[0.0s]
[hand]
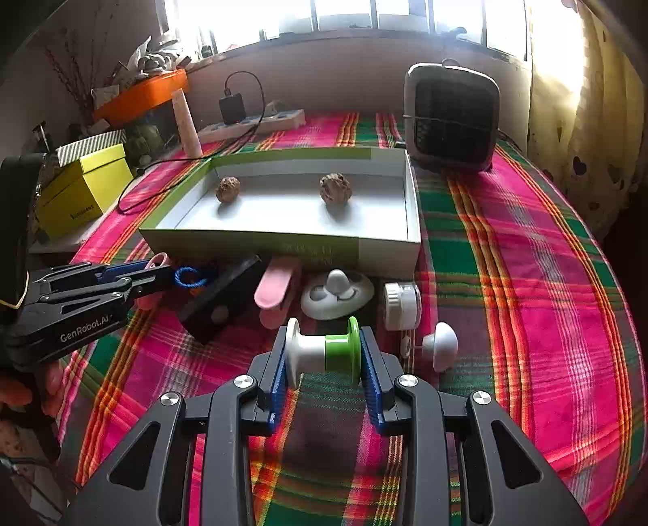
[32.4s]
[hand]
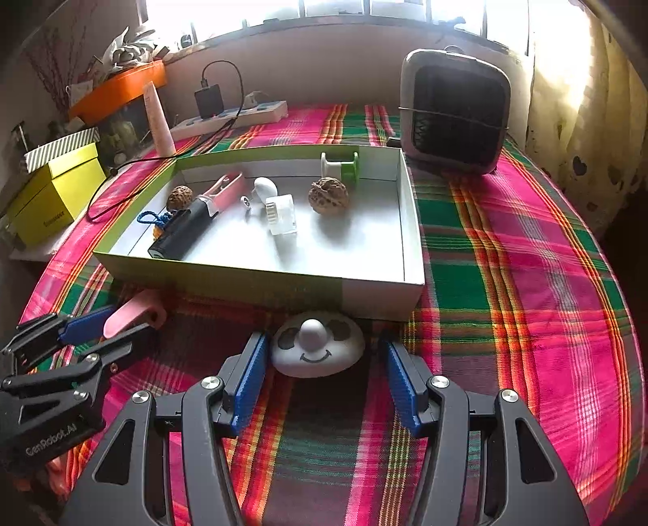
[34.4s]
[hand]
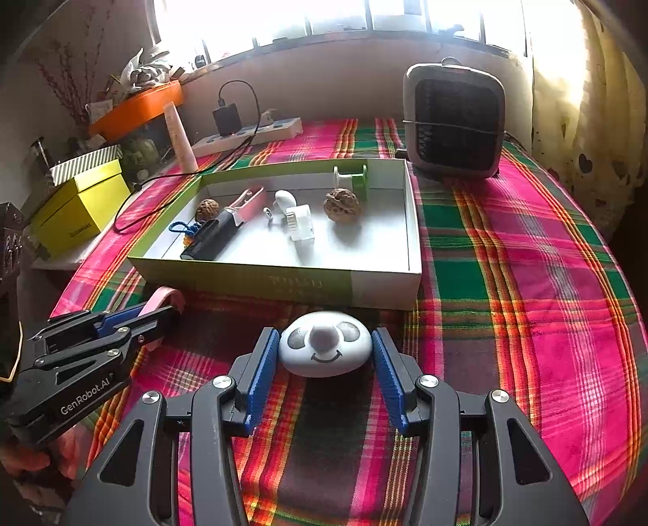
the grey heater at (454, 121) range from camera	197 mm
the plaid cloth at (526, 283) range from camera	141 mm
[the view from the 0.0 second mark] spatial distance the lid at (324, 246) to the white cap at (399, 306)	59 mm
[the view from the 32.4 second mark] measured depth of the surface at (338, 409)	105 mm
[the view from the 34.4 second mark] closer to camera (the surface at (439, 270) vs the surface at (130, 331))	the surface at (130, 331)
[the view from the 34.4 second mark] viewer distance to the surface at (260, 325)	157 mm
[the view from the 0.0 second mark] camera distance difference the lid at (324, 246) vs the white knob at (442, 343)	45 mm
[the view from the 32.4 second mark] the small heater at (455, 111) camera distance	178 mm
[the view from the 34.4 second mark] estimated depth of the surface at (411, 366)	87 mm
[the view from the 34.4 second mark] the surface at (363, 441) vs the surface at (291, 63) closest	the surface at (363, 441)
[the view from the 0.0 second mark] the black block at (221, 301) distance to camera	145 mm
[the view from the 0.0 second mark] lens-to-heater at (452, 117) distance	212 mm
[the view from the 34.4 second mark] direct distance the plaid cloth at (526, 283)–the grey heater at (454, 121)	175 mm
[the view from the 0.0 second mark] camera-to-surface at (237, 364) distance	136 mm
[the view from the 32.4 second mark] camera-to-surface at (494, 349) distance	112 mm
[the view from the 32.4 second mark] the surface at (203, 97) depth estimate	354 mm
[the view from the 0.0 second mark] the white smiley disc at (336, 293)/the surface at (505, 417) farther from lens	the white smiley disc at (336, 293)
